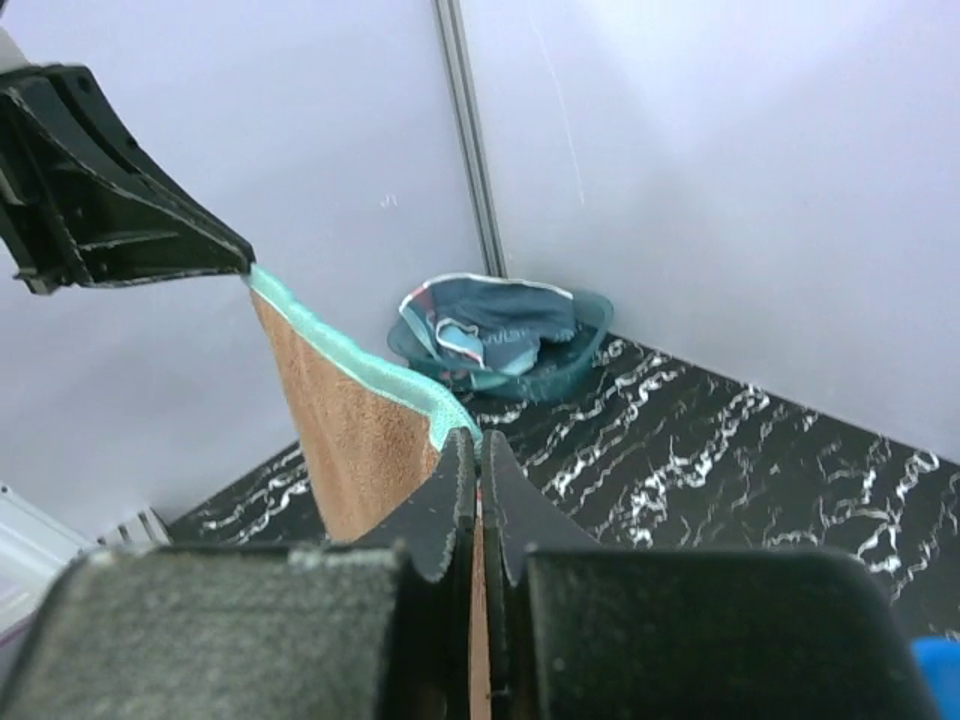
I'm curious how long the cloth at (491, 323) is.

30.1 centimetres.

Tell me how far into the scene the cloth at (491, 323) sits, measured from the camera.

105.0 centimetres.

